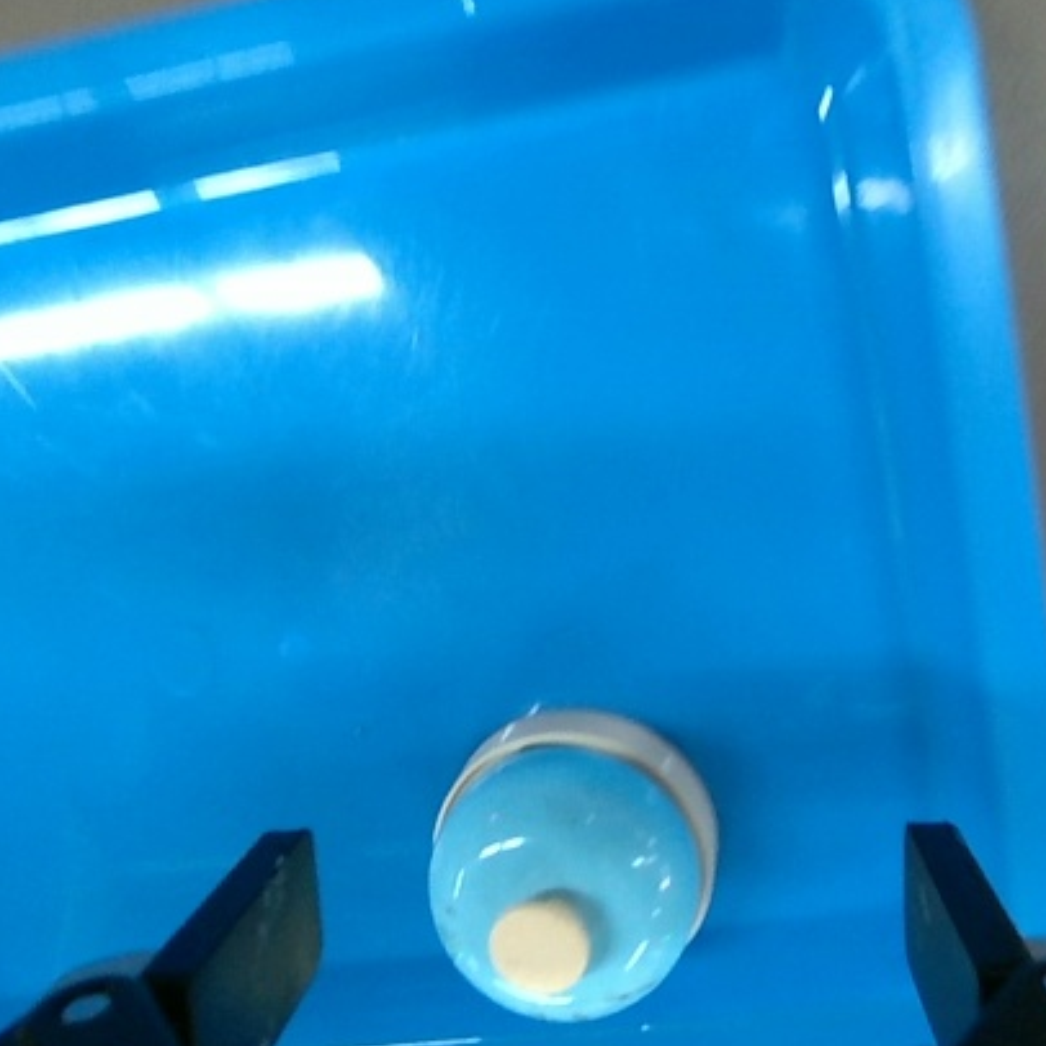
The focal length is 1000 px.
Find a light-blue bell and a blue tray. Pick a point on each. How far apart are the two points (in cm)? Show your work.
Light-blue bell: pixel (575, 864), depth ~ 20.3 cm
Blue tray: pixel (980, 372), depth ~ 18.3 cm
Gap across the image ~ 12.4 cm
Depth gap = 20.3 - 18.3 = 2.0 cm
Distance = sqrt(gap across the image**2 + depth gap**2) = sqrt(12.4**2 + 2.0**2) = 12.6 cm
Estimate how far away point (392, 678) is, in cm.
23.4
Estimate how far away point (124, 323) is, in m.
0.226
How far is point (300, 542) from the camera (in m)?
0.230
